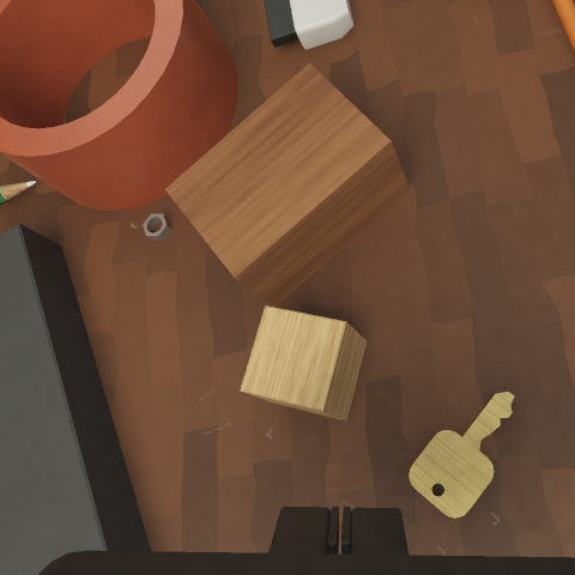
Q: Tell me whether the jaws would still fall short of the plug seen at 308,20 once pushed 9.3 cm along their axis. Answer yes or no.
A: Yes
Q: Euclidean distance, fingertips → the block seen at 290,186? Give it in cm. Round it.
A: Around 11 cm, I'd say.
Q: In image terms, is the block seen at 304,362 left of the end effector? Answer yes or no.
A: Yes
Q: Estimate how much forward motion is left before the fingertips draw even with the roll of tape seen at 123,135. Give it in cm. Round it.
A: Around 9 cm forward.
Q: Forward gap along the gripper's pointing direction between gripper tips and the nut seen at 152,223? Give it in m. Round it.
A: 0.12 m ahead.
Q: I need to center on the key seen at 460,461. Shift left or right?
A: Pretty sure it's right.
